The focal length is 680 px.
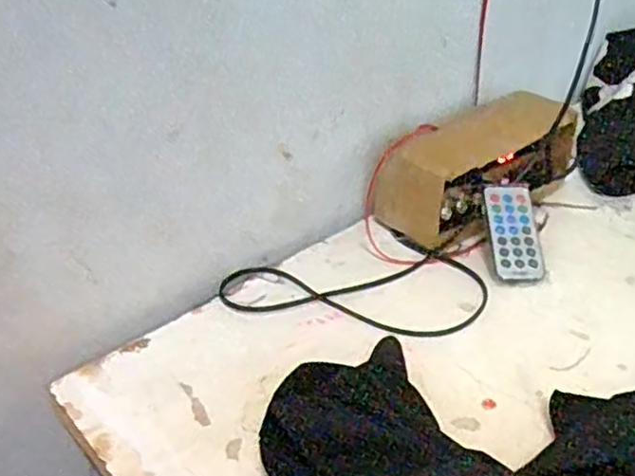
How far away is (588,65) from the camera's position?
0.78 meters

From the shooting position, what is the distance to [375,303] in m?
0.52

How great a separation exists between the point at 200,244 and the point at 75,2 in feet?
0.67

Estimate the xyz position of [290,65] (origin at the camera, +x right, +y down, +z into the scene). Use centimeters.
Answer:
(-2.0, -12.7, 50.7)

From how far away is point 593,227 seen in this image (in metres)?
0.59

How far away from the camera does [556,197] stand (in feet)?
2.08

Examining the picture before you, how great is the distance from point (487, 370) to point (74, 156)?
30.0cm

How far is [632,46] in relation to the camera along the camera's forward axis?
0.77m

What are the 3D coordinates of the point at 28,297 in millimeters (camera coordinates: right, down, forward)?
(-180, 37, 425)

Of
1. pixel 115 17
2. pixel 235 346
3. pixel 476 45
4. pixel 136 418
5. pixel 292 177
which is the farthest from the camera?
pixel 476 45

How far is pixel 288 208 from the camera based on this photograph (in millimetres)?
554

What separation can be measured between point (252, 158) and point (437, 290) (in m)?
0.17

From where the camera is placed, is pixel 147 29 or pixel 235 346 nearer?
pixel 147 29

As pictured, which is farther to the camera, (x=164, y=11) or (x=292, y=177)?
(x=292, y=177)

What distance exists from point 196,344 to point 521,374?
0.23m

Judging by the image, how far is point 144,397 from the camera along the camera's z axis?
0.45 metres

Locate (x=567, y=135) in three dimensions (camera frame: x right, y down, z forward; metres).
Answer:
(0.227, -0.094, 0.621)

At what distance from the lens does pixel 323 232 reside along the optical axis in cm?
58.2

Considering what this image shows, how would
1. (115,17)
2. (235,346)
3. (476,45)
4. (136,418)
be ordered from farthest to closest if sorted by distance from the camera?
(476,45) → (235,346) → (136,418) → (115,17)

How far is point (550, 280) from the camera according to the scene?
0.53 m

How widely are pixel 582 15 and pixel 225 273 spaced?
1.670 feet

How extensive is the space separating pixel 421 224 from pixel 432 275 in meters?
0.04
